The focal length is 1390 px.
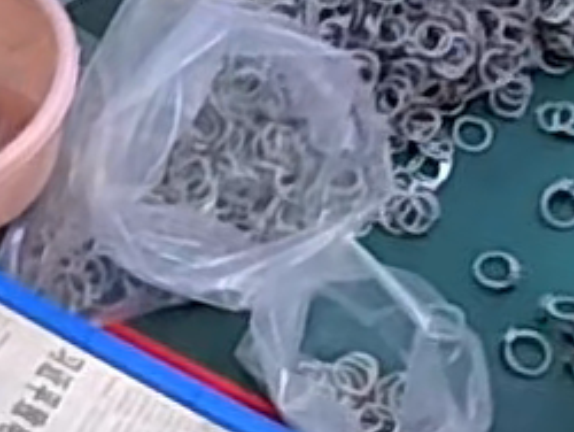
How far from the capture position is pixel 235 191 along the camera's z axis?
0.725 metres

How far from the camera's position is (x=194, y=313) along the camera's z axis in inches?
27.91

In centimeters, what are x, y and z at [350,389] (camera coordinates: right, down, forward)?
(3.0, 8.4, 67.7)

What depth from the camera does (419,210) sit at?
750 mm

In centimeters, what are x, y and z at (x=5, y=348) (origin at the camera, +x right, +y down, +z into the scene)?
(-12.2, 5.7, 59.6)

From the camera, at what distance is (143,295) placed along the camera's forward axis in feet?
2.300

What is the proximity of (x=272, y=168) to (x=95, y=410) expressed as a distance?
0.621 ft

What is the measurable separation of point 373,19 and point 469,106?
7.5 centimetres

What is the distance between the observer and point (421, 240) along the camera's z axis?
744 millimetres

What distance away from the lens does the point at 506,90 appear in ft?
2.594

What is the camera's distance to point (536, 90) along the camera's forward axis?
797 mm

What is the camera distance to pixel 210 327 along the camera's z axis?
2.323 ft

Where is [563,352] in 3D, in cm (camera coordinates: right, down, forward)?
(13.9, 6.9, 71.3)

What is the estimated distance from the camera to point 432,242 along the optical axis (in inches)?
29.24
